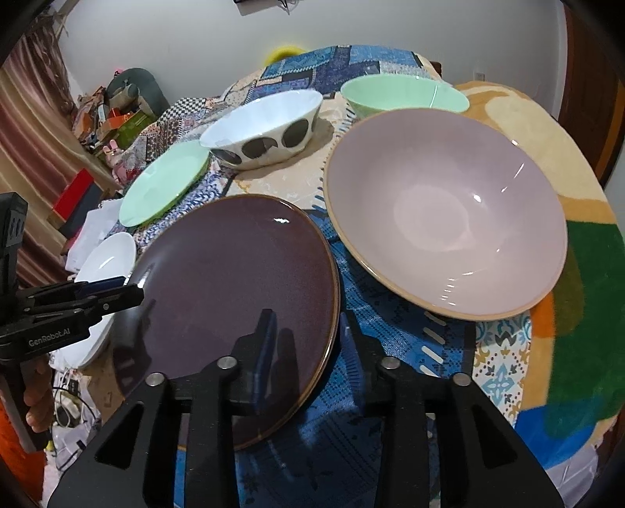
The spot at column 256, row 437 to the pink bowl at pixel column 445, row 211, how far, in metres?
0.187
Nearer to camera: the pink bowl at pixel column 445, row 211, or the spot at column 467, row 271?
spot at column 467, row 271
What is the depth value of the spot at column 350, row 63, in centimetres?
47.2
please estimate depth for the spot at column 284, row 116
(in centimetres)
27.0
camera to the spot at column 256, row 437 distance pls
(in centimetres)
9.4
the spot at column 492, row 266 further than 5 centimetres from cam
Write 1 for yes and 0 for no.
1
